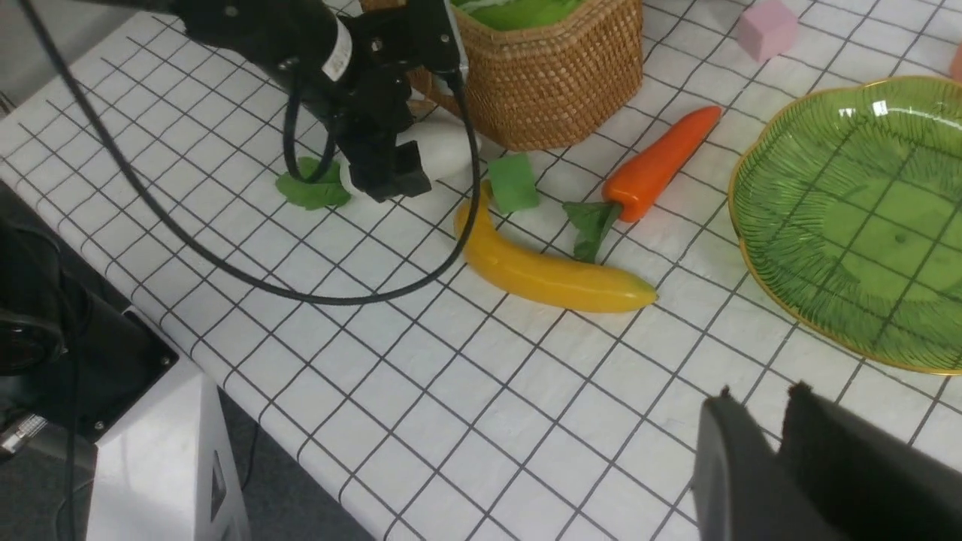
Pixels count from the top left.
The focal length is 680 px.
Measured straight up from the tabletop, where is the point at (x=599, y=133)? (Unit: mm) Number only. 0
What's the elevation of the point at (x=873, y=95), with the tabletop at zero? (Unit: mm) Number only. 31
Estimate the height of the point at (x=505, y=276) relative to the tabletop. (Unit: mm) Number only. 25
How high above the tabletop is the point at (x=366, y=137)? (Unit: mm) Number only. 128
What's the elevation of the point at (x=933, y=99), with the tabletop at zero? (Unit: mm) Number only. 33
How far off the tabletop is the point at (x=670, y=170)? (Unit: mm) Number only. 21
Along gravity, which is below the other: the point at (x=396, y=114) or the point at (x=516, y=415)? point at (x=516, y=415)
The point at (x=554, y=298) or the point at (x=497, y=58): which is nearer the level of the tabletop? point at (x=554, y=298)
